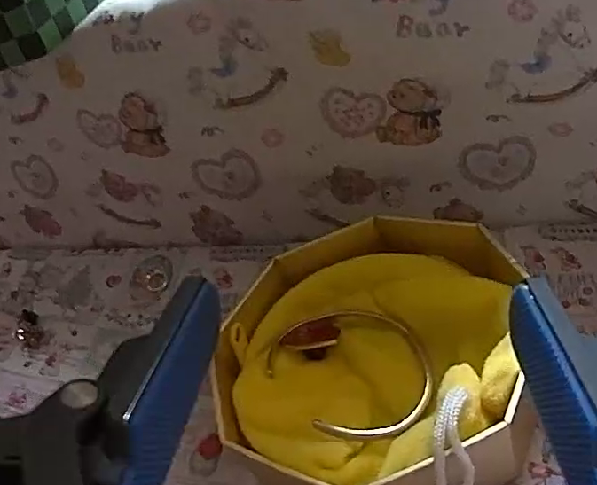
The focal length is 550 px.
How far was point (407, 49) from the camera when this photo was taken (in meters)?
0.198

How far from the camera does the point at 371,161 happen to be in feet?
0.820

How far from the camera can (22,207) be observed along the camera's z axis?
0.329 m

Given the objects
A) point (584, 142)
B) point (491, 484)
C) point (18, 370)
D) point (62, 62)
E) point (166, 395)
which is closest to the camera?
point (166, 395)

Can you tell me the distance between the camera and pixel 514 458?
0.155 metres

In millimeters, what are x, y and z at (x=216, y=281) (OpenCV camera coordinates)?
(-44, 21, 289)

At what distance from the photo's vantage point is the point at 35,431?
0.246 feet

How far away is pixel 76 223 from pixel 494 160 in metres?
0.253

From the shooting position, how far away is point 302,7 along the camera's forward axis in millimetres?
196

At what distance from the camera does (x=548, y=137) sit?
0.220 metres

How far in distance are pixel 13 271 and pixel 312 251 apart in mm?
233

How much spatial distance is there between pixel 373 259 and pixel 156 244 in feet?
0.501

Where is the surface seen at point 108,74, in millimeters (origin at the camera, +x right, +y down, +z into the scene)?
(-93, -77, 240)

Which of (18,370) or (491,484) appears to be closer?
(491,484)

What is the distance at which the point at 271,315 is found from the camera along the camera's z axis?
0.751ft

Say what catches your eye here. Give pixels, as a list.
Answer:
- bangle [371,367]

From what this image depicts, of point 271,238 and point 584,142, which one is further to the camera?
point 271,238

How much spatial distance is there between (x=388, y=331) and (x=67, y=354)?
0.584 ft
